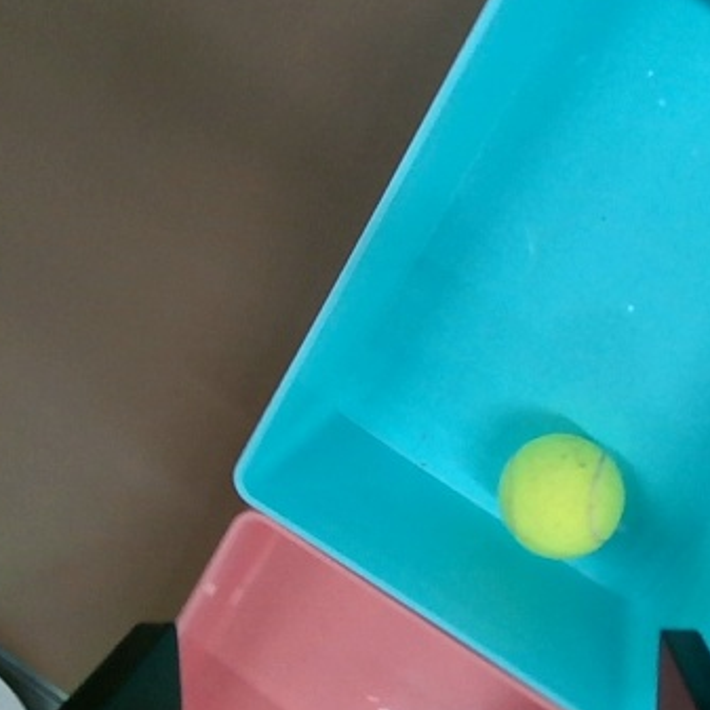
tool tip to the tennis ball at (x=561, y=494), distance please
25.5 cm
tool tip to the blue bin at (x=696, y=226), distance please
30.4 cm
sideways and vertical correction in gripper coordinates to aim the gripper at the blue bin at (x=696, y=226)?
12.3 cm to the right; 9.4 cm up
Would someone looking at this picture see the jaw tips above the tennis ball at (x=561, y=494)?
no
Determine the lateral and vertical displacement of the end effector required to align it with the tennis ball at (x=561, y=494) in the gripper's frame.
5.5 cm to the right; 4.1 cm down
